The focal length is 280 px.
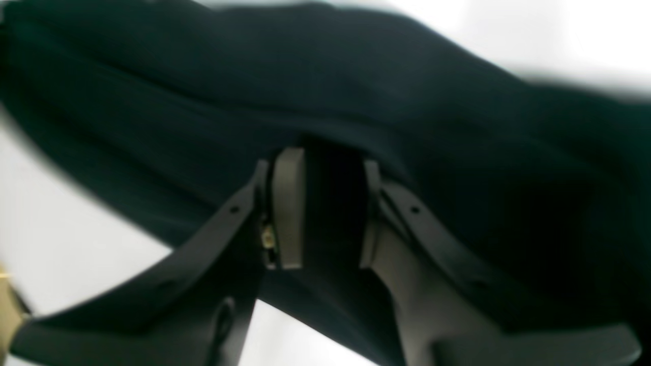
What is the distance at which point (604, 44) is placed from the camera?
14.2 cm

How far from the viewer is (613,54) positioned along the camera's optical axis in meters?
0.14

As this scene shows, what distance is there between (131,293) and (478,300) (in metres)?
0.07

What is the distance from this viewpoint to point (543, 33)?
0.15 m

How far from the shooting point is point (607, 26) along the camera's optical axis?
141mm

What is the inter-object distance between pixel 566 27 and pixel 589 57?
0.02m

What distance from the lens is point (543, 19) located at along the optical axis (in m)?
0.15

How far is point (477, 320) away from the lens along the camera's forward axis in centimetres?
5.0

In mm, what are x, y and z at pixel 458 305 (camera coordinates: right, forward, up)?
(26, 55, -24)

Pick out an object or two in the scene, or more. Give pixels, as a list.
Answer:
- plain black soft cloth T-shirt (356, 91)

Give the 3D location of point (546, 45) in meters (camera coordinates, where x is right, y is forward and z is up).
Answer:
(0.118, 0.147, 0.074)

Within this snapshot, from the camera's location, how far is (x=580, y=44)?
14.4 centimetres

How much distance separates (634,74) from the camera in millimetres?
140

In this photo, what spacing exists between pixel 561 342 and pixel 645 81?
180 millimetres
